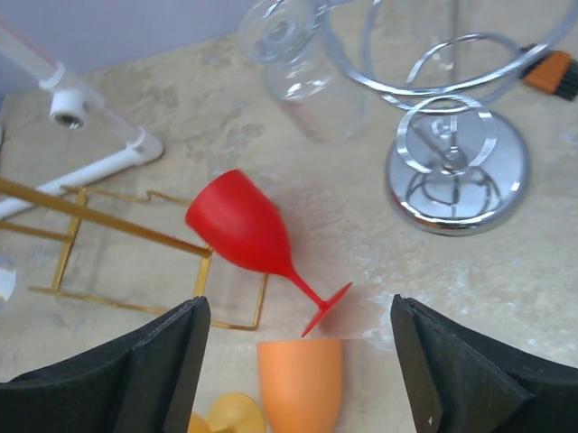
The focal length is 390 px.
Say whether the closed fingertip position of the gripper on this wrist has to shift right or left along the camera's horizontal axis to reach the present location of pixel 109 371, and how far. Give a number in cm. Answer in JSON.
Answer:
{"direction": "left", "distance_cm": 3.8}

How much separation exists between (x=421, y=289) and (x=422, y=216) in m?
0.075

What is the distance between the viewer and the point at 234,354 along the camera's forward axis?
453 mm

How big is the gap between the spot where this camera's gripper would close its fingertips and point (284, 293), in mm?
311

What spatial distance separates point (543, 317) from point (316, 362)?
21.3 centimetres

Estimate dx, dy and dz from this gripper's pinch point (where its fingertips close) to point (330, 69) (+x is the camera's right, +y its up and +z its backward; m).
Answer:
(0.025, 0.133, -0.132)

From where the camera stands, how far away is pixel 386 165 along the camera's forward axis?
0.438 meters

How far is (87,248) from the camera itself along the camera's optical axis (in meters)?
0.594

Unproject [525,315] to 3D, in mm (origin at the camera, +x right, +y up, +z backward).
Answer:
(221, -92, -353)

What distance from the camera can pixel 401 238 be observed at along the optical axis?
42.0 cm

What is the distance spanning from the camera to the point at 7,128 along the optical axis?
0.776 m

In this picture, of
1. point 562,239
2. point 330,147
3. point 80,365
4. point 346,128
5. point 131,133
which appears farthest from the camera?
point 131,133

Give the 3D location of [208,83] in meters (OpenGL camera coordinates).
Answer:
(-0.122, 0.202, -0.604)

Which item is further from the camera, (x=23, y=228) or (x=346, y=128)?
(x=23, y=228)

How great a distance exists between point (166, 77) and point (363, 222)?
1.373ft

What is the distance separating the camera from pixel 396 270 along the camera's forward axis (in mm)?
412

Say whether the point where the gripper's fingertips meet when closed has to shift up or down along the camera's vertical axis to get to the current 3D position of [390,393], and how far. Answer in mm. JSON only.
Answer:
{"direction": "down", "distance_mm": 146}

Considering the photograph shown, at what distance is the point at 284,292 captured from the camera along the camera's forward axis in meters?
0.453

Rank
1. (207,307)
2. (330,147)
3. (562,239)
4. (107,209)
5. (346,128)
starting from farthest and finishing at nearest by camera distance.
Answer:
1. (107,209)
2. (330,147)
3. (562,239)
4. (346,128)
5. (207,307)

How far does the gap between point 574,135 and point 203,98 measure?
479mm

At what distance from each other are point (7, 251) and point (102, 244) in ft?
0.689

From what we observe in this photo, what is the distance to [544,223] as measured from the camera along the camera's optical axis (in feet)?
1.214

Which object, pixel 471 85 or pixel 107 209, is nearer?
pixel 471 85

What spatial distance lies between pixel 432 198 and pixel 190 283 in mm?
312

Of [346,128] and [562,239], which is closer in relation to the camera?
[346,128]

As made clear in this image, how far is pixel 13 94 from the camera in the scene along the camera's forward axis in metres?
0.803

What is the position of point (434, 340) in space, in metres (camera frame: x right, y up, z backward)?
(0.037, -0.032, -0.098)
